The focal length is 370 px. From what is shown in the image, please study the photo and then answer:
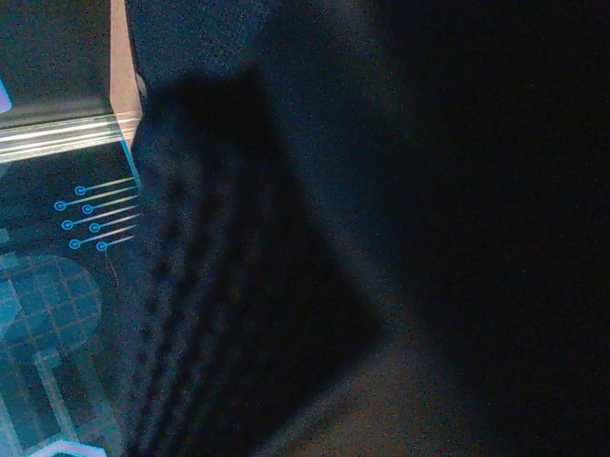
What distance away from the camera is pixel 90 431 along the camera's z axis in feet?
2.052

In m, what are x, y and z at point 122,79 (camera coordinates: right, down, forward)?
(-0.259, -0.216, 0.522)

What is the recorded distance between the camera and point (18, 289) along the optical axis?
61.4 centimetres

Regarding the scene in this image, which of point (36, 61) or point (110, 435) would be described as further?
point (110, 435)

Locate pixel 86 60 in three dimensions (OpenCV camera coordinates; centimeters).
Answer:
(-31.8, -24.9, 53.4)

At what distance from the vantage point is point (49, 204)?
656 mm

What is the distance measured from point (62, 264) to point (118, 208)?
137 mm

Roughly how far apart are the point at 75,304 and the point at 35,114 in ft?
1.075

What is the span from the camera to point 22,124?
2.048 feet

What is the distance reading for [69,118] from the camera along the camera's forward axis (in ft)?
2.168

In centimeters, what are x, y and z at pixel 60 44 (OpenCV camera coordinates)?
(-32.4, -24.8, 48.6)

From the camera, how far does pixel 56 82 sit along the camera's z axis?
556 millimetres

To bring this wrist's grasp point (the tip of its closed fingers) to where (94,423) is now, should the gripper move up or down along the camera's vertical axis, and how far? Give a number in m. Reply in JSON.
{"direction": "down", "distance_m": 0.292}

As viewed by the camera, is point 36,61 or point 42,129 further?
point 42,129

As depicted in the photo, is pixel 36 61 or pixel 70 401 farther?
pixel 70 401

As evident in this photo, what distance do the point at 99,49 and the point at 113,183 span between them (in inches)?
10.41

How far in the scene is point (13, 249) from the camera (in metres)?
0.621

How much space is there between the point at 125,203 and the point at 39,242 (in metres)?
0.155

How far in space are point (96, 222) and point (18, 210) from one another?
0.119m

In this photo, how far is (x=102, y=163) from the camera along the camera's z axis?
0.710m

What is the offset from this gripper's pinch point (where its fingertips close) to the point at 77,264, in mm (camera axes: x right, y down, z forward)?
(-410, 22, 568)

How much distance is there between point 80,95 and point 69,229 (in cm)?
23.4

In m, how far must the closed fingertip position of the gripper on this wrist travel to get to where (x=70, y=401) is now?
0.706

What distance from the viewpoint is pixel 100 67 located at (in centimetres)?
55.9
